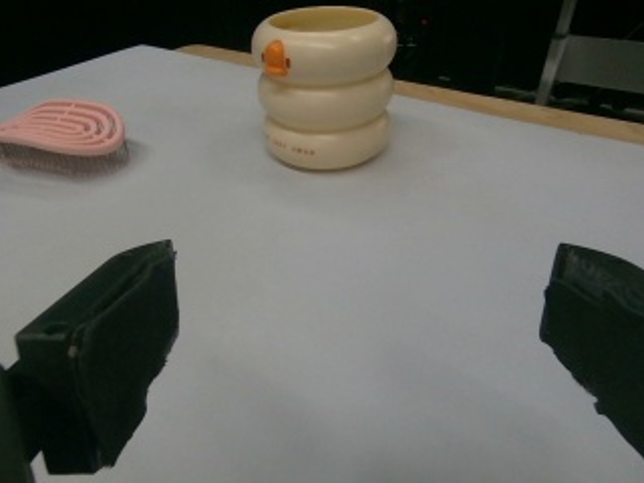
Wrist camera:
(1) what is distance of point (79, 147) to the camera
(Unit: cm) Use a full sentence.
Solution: The range from the camera to point (79, 147) is 32.1 cm.
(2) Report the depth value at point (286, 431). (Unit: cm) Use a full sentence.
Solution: The depth of point (286, 431) is 17.3 cm.
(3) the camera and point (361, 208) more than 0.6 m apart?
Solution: No
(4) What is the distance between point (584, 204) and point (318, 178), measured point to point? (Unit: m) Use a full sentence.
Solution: In the real scene, point (584, 204) and point (318, 178) are separated by 0.180 m, point to point.
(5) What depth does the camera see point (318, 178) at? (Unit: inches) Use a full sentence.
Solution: Point (318, 178) sits 12.8 in from the camera.
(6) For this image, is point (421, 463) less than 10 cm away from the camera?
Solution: No
